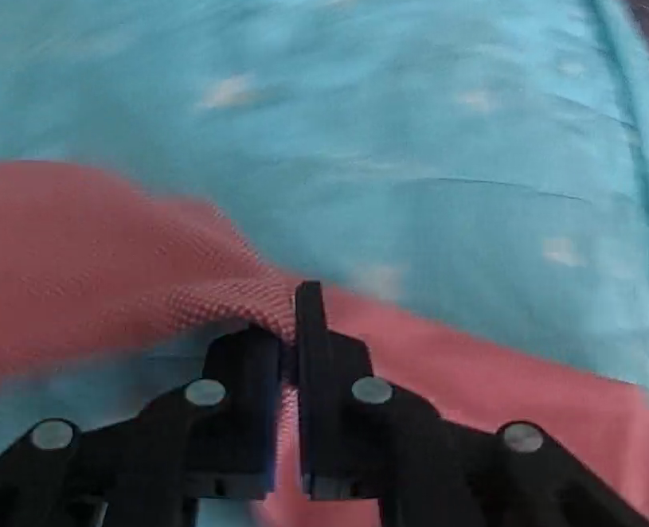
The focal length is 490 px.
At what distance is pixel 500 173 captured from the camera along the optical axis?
0.263m

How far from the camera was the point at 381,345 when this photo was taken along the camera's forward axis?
0.158m

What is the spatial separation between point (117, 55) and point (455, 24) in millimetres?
224

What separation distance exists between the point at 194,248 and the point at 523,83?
0.920ft

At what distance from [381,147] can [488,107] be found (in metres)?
0.095

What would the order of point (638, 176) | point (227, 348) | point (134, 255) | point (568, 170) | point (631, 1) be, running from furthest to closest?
point (631, 1) > point (638, 176) > point (568, 170) > point (134, 255) > point (227, 348)

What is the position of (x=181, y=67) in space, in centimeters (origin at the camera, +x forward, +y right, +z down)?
(20.0, -6.4, -8.7)

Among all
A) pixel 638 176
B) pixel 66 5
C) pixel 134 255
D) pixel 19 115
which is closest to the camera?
pixel 134 255

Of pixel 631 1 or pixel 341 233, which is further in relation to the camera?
pixel 631 1

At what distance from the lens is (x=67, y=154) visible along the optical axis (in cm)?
15.9

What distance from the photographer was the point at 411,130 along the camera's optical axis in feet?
0.808

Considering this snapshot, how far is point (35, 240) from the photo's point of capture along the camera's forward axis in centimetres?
12.0

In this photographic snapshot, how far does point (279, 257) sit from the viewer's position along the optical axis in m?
0.188

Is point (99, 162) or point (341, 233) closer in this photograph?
point (99, 162)

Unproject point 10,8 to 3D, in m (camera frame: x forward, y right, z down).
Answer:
(0.155, -0.132, -0.102)

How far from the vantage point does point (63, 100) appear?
0.163m

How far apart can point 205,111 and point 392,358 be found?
5.01 inches

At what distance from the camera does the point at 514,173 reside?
0.268 m

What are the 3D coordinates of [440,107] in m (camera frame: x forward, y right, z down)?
(0.261, 0.066, -0.085)

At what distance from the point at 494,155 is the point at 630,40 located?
0.487 meters

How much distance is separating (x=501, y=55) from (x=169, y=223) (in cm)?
28.1

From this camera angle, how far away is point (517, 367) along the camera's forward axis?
0.182 m

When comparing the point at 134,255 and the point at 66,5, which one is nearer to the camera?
the point at 134,255
